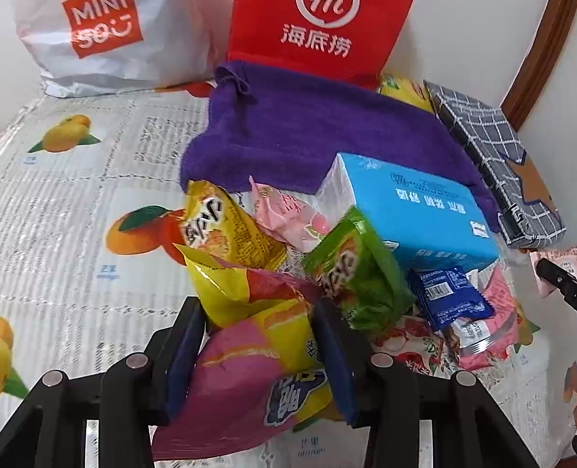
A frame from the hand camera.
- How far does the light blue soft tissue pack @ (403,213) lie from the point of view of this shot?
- 19.7 cm
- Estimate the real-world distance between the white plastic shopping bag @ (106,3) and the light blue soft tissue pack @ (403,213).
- 35.9 cm
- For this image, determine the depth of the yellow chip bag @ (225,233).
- 16.9 cm
